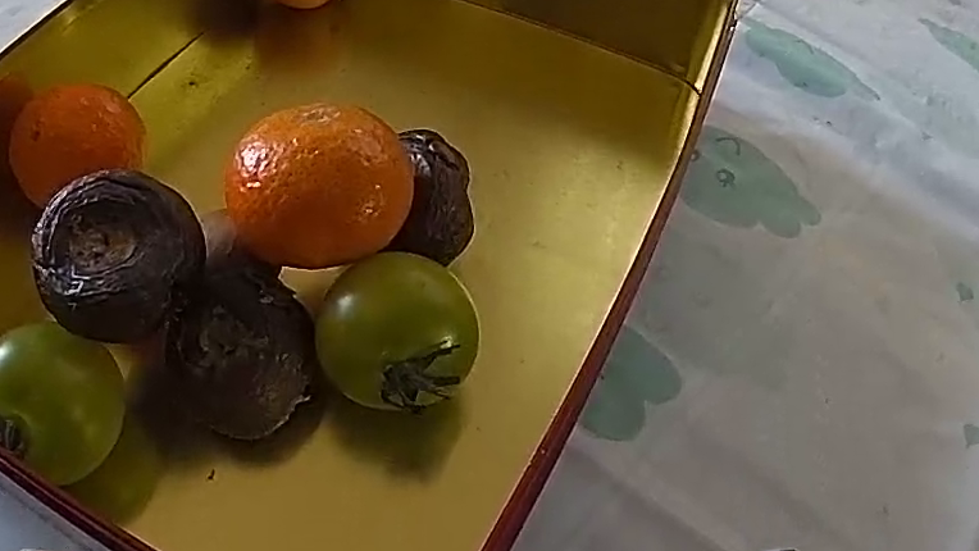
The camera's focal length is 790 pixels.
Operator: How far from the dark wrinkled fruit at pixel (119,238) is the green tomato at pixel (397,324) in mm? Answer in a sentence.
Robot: As the crow flies, the green tomato at pixel (397,324) to the dark wrinkled fruit at pixel (119,238) is 62mm.
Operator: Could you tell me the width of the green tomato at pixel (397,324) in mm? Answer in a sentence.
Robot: The breadth of the green tomato at pixel (397,324) is about 35mm.
